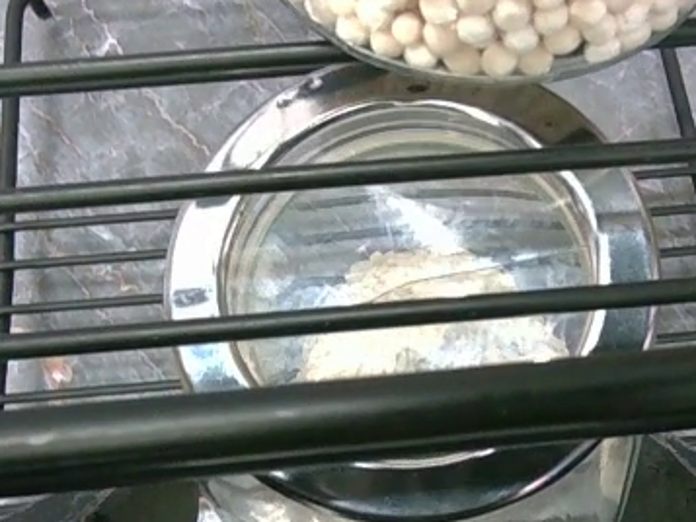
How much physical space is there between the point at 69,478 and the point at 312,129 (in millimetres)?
72

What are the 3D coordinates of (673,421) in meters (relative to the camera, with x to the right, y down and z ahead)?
(0.034, 0.017, 0.077)

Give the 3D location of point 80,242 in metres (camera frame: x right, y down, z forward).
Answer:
(-0.083, -0.005, 0.248)

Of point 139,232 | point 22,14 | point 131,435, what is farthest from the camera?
point 22,14

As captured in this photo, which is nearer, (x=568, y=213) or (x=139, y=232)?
(x=568, y=213)

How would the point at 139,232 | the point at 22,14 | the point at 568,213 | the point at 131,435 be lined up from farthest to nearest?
the point at 22,14
the point at 139,232
the point at 568,213
the point at 131,435

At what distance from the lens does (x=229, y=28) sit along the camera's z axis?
279 mm

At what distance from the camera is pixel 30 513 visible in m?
0.100

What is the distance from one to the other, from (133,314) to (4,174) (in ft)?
0.187

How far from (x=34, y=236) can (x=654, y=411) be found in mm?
218

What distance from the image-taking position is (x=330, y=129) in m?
0.130

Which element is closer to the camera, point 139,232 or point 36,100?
point 139,232

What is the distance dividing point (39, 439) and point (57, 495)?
0.107ft

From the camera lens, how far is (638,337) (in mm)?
119

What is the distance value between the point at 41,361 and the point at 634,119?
204mm

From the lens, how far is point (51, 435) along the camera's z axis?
7.7cm

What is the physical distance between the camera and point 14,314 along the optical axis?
8.88 inches

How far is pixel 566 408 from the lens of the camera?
76mm

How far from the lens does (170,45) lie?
0.279 meters

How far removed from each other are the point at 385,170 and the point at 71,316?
155 millimetres

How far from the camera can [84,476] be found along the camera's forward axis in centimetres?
7.9

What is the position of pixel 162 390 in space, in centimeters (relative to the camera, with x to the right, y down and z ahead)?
(-5.4, 3.8, 22.5)

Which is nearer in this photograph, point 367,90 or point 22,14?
point 367,90
